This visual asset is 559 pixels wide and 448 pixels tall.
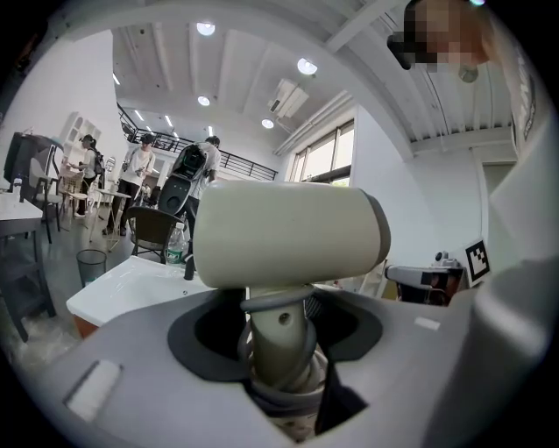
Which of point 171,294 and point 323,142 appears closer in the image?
point 171,294

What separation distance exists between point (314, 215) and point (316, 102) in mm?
5727

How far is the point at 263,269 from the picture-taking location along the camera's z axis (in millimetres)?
66

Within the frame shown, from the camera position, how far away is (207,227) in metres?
0.06

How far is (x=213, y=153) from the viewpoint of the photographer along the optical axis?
1.31m

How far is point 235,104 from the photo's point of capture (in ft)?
15.94

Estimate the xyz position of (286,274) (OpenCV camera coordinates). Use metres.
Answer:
(0.004, 0.028, 0.069)

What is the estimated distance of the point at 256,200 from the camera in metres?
0.07

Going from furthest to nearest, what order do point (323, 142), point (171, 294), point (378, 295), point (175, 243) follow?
1. point (323, 142)
2. point (378, 295)
3. point (175, 243)
4. point (171, 294)

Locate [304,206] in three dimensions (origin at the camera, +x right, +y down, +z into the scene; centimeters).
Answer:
(1.3, -0.9, 7.0)

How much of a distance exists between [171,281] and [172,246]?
0.14m

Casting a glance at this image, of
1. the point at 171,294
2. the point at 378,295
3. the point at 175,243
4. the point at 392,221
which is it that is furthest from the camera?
the point at 392,221

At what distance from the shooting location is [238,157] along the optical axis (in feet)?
19.55

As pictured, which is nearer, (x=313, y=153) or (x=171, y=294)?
(x=171, y=294)

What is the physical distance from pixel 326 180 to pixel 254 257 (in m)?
4.15

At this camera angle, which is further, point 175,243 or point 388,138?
point 388,138

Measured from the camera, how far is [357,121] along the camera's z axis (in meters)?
2.65

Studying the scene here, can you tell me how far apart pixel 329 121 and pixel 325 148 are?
0.96 metres

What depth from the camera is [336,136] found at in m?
3.73

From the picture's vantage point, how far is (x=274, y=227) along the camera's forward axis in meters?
0.07

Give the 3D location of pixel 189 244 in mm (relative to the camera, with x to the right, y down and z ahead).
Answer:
(-371, 85, 483)

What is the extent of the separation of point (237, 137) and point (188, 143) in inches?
94.31

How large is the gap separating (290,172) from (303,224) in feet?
20.73
